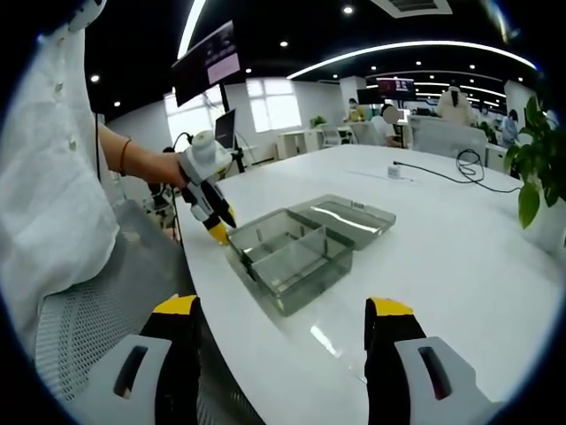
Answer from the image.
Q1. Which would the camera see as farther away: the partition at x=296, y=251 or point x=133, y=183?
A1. point x=133, y=183

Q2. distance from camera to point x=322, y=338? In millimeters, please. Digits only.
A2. 157

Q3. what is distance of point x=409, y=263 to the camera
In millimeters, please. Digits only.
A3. 216

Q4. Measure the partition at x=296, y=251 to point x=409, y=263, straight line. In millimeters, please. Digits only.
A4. 163

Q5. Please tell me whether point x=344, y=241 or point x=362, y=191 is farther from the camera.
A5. point x=362, y=191

